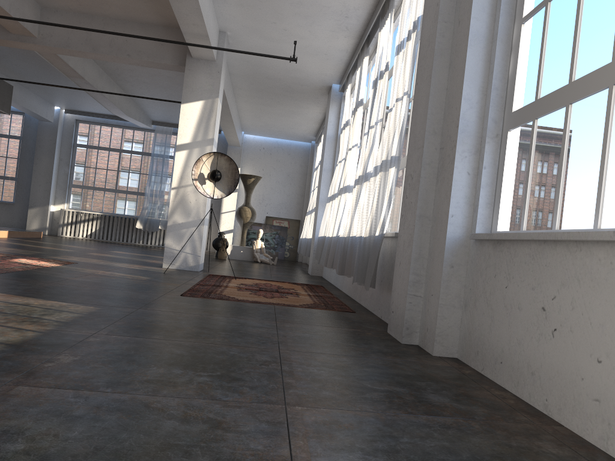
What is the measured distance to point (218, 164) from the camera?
8378mm

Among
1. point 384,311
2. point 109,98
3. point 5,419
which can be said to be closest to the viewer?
point 5,419

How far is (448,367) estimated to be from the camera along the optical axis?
3323 millimetres

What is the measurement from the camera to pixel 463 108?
12.0 feet

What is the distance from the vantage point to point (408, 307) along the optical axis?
402 cm

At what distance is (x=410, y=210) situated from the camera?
4.19 meters

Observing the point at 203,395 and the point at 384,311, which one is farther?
the point at 384,311

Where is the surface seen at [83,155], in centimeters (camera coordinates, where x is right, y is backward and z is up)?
(-789, -1698, 276)

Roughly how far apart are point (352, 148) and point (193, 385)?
634 cm

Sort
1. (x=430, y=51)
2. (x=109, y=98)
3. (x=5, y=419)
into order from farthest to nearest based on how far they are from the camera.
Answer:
(x=109, y=98), (x=430, y=51), (x=5, y=419)

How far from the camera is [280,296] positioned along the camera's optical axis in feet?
20.8

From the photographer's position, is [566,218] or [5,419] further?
[566,218]

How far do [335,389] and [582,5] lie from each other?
2363mm

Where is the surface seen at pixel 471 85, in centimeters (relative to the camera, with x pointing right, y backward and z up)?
(98, -367, 108)

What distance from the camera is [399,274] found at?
4.30 meters

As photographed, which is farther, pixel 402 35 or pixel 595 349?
pixel 402 35

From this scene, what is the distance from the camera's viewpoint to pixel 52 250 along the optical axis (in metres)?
9.81

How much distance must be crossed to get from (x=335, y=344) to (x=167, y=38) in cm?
710

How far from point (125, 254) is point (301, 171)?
316 inches

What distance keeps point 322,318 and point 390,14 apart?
13.0ft

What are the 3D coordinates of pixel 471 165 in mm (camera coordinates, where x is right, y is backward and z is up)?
(975, -3681, 527)

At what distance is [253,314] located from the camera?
466cm

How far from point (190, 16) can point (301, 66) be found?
335 centimetres
